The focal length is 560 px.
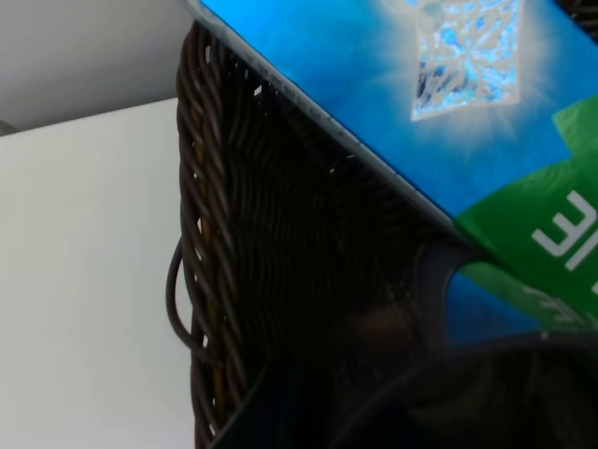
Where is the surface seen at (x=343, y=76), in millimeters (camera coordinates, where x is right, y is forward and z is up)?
(9, 128, 34)

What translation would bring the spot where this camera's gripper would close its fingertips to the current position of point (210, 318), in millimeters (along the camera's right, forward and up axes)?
(-26, 15, 8)

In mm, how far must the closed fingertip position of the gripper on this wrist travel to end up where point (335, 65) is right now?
67

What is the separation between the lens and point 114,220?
26.9 centimetres

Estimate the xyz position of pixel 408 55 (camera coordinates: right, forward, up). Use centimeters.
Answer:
(2.3, 12.6, 3.8)

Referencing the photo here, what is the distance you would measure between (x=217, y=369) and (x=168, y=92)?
21.0cm

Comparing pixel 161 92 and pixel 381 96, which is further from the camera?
pixel 161 92

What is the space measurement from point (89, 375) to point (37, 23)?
0.163 metres

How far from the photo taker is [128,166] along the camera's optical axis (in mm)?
275

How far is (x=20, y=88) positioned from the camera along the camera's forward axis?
0.296 meters

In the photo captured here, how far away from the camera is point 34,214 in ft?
0.903

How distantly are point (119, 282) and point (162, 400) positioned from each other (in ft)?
0.187

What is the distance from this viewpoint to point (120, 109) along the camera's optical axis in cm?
31.3

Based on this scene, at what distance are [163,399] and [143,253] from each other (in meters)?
0.066

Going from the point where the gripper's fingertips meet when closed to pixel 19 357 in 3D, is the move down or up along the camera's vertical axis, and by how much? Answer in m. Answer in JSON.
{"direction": "down", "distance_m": 0.029}

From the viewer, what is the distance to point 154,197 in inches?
10.54

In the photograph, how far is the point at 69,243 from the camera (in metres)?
0.269

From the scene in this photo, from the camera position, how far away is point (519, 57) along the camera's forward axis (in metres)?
0.122

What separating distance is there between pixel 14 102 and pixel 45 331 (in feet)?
0.409

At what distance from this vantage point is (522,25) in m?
0.121

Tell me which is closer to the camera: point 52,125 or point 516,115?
point 516,115

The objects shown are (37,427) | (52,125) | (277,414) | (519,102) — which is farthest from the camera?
(52,125)

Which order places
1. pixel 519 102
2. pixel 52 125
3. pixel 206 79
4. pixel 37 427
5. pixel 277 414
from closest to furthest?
pixel 277 414 → pixel 519 102 → pixel 206 79 → pixel 37 427 → pixel 52 125

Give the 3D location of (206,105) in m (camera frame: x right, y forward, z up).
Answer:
(-0.028, 0.159, 0.034)

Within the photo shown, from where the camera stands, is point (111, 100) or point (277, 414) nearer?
point (277, 414)

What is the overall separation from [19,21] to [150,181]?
0.093 metres

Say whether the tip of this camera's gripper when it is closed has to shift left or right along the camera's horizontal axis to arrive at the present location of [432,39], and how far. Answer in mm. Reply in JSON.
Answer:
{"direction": "right", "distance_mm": 24}
